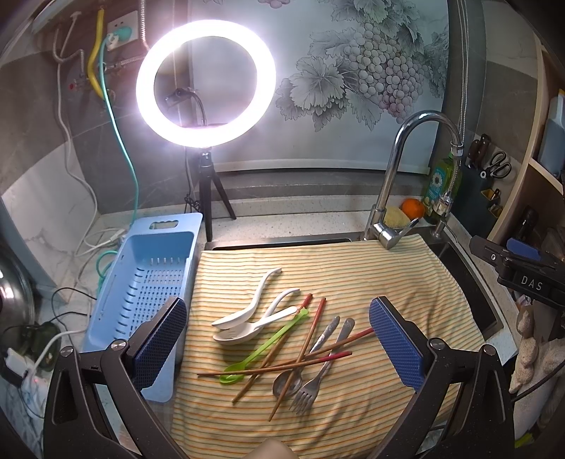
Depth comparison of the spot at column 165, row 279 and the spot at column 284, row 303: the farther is the spot at column 165, row 279.
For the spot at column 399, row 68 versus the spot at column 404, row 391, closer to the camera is the spot at column 404, row 391.
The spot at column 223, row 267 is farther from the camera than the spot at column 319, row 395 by 18 centimetres.
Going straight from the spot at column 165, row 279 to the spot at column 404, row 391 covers 49 centimetres.
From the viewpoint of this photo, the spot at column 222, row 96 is 43 centimetres away.
